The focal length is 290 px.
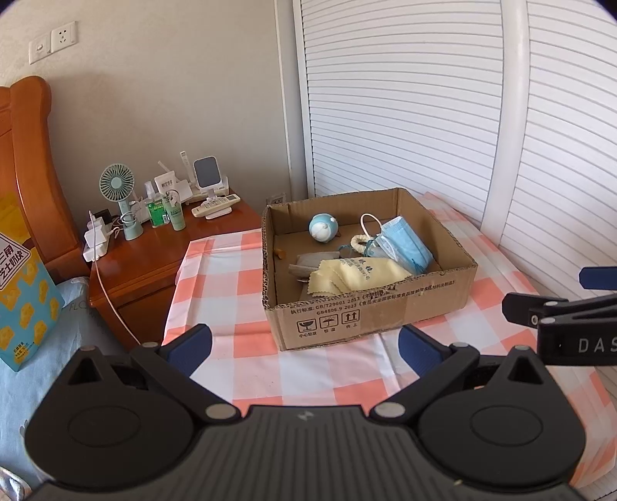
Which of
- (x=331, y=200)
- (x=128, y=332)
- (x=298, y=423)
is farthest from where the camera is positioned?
(x=128, y=332)

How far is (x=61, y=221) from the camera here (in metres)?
0.534

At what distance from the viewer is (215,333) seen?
1.147ft

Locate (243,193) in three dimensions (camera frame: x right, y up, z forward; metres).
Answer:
(-0.232, 0.240, 1.043)

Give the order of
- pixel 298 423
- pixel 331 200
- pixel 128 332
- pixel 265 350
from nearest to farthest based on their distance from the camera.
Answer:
1. pixel 298 423
2. pixel 265 350
3. pixel 331 200
4. pixel 128 332

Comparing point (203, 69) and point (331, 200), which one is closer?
point (331, 200)

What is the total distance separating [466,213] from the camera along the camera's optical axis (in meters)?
0.559

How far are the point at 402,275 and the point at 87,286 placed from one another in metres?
0.722

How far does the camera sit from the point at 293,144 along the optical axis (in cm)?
102.7

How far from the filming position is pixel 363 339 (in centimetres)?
32.8

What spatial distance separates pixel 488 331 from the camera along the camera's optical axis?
0.308 meters

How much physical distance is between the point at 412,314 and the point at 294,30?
0.987m

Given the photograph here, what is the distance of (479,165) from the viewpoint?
0.484 metres

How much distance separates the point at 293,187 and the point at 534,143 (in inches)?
35.76

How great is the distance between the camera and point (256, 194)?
1.073 m

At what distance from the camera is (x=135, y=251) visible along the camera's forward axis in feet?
2.074

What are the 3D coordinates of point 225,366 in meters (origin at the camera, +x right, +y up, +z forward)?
(-0.094, -0.127, 0.310)

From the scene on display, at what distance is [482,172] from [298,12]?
0.790 meters

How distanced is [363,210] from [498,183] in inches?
10.40

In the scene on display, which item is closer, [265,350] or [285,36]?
[265,350]

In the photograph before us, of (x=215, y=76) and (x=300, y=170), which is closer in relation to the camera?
(x=215, y=76)

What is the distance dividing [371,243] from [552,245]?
0.335 metres

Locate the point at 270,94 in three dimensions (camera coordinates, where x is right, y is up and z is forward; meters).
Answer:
(-0.125, 0.574, 0.892)
